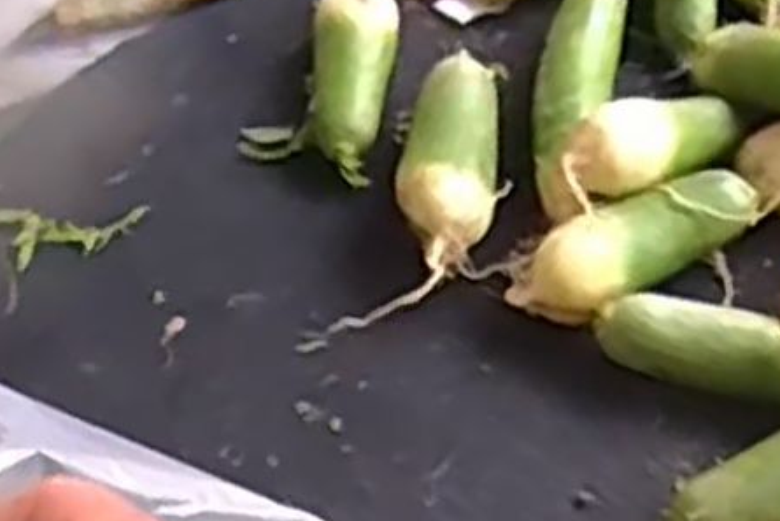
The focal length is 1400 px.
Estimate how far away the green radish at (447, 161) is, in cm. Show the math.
Endpoints: (445, 57), (451, 272)
Real size ~ 14.5 cm
Size in the image = sqrt((451 - 445)**2 + (272 - 57)**2) = 215 px
Distance from the camera = focal length * real size / size in the image = 1400 * 14.5 / 215 = 94.4 cm
